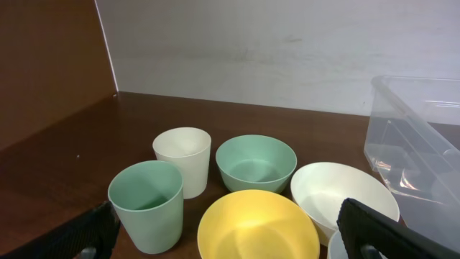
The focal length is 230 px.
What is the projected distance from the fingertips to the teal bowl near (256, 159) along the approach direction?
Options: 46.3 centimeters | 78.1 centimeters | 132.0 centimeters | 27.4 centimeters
27.4 centimeters
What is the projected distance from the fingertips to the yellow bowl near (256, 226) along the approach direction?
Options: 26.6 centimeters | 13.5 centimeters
13.5 centimeters
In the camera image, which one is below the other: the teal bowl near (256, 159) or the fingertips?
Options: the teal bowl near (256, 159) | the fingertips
the fingertips
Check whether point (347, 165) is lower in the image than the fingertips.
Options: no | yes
no
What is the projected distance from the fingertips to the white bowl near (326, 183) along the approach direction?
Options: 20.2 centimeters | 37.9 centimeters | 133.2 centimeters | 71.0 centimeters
20.2 centimeters
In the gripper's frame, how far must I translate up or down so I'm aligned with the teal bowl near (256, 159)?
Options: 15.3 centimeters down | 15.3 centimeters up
15.3 centimeters down
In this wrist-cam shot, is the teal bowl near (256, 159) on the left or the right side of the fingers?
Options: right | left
right
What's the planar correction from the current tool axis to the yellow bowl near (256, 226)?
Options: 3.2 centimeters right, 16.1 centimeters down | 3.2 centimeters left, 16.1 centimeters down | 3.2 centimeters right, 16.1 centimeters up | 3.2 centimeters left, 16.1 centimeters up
3.2 centimeters right, 16.1 centimeters down
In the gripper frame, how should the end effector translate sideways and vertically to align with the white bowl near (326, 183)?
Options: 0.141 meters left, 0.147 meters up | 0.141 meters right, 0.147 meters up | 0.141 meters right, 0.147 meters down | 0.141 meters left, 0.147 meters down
0.141 meters right, 0.147 meters down
